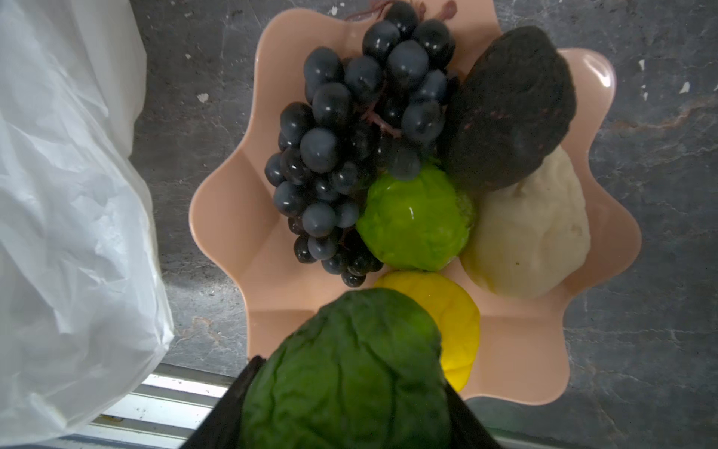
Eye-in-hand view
Do you know how wide the light green fruit near (415, 222) is? Report lengths in cm. A rough figure will do. Leave out the unit.
6

Can you tell me whether the black lumpy fruit near (512, 106) or the light green fruit near (415, 222) is closer to the camera?
black lumpy fruit

